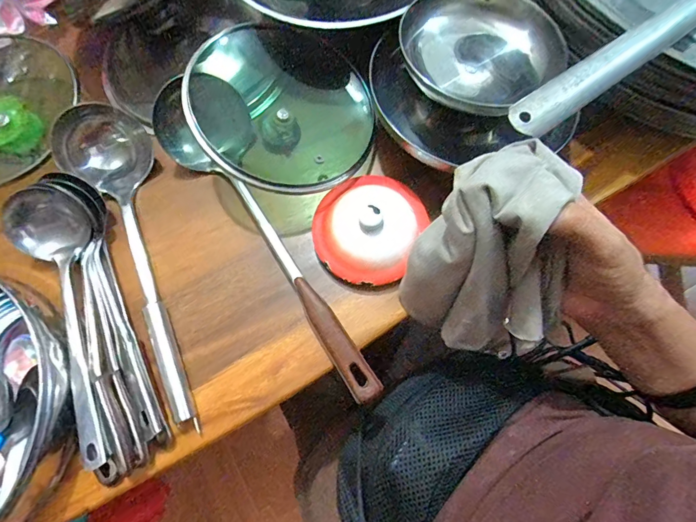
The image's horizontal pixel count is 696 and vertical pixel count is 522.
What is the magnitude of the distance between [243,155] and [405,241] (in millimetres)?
187

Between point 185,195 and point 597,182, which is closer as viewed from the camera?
point 185,195

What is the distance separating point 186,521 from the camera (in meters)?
0.958

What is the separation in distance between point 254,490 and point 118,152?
0.889 meters

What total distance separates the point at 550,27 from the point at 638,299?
24.7 cm

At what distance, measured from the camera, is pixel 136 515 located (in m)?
0.943

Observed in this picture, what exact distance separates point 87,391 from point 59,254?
13.5cm

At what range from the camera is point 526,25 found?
35.1 centimetres

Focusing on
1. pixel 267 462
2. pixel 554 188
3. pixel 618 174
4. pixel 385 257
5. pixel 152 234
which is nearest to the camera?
pixel 554 188

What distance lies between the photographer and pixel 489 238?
0.796 feet

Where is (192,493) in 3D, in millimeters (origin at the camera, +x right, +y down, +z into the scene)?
(-381, 569, 977)

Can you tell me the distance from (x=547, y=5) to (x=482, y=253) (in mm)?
260

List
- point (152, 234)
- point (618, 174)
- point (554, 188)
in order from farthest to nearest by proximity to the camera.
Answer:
point (618, 174)
point (152, 234)
point (554, 188)

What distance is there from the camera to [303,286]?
35.2cm

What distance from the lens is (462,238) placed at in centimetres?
24.3

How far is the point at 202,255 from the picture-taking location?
1.252 ft

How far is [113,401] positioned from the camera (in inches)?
12.65

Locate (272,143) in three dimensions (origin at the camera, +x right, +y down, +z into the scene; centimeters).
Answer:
(-7.6, -11.8, 40.0)

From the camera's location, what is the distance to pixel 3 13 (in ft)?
1.519

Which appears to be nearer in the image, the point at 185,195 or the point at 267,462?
the point at 185,195

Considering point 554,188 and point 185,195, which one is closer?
point 554,188

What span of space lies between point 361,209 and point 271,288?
0.361 ft

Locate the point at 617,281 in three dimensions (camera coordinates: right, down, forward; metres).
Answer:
(0.161, 0.012, 0.239)
